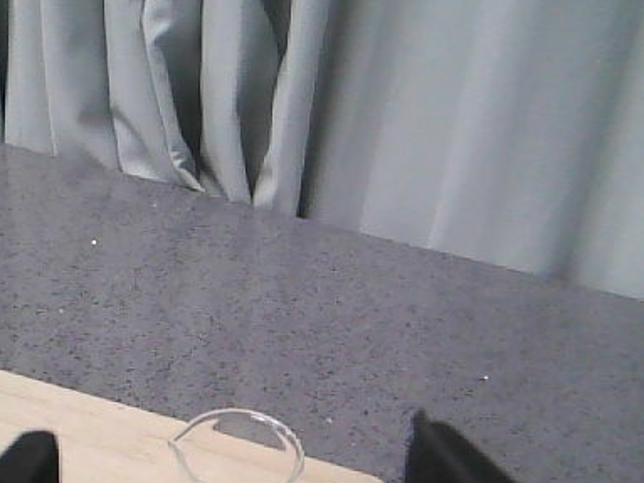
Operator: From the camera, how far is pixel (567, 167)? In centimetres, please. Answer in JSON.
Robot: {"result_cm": 64.3}
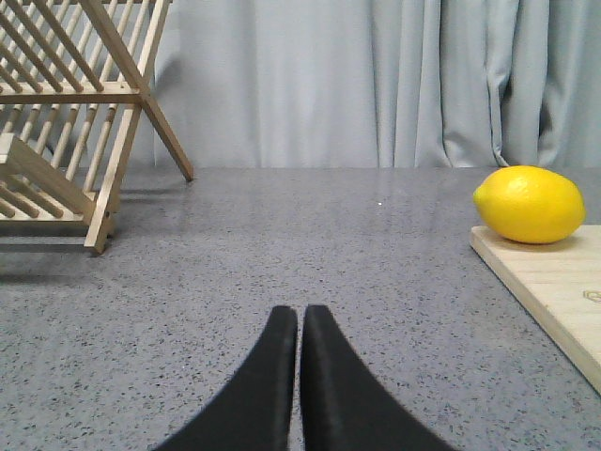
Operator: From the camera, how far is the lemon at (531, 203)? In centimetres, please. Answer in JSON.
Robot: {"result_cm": 36.6}
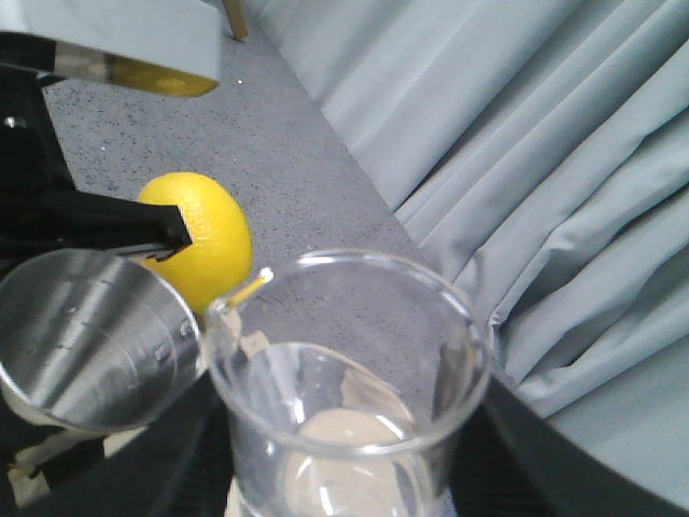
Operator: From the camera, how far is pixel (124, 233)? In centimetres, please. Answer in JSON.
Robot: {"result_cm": 19.3}
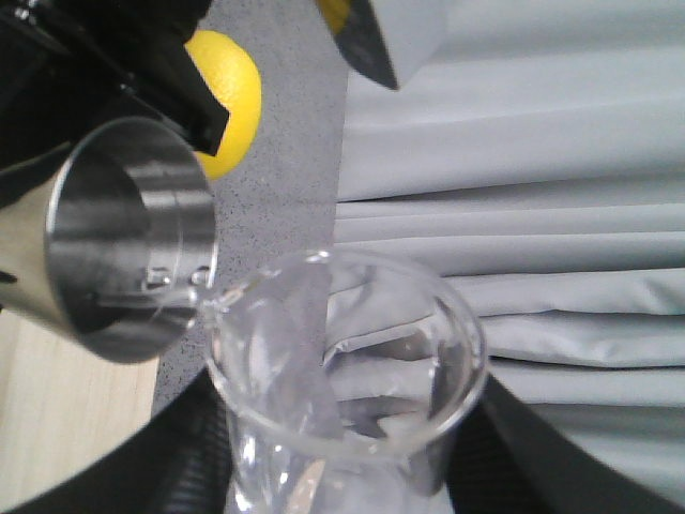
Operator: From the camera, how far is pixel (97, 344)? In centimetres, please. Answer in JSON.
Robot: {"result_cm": 9.4}
